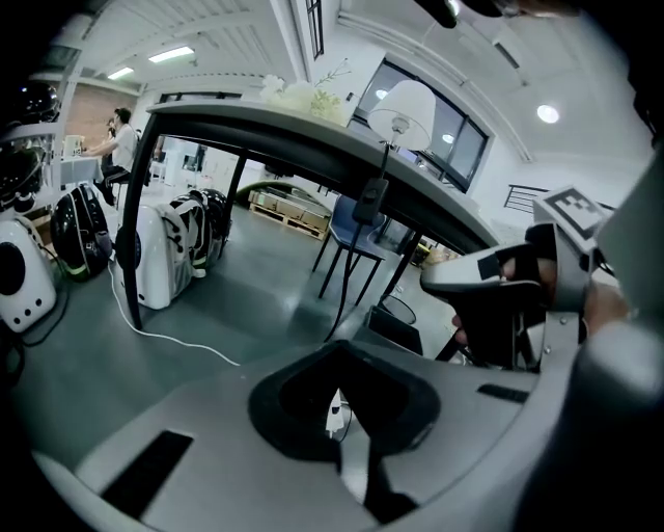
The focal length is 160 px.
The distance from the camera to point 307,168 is 25 cm.
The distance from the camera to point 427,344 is 109 cm.
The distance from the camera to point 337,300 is 110 cm.
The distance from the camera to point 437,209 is 24 cm.
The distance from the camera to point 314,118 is 16 cm.
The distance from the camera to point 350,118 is 267 cm.
